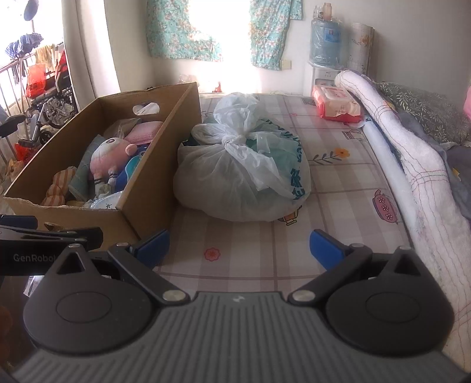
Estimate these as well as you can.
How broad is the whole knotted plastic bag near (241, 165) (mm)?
In reality, the whole knotted plastic bag near (241, 165) is 210 millimeters wide.

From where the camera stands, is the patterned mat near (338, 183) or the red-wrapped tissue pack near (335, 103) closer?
Between the patterned mat near (338, 183) and the red-wrapped tissue pack near (335, 103), the one that comes first in depth is the patterned mat.

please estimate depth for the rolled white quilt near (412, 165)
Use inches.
The rolled white quilt near (412, 165) has a depth from the camera of 13 inches.

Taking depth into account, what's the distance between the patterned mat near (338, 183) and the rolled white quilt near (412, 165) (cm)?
As the crow flies, the patterned mat near (338, 183) to the rolled white quilt near (412, 165) is 16 centimeters.

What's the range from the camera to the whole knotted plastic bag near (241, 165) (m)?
The whole knotted plastic bag near (241, 165) sits 0.30 meters from the camera.

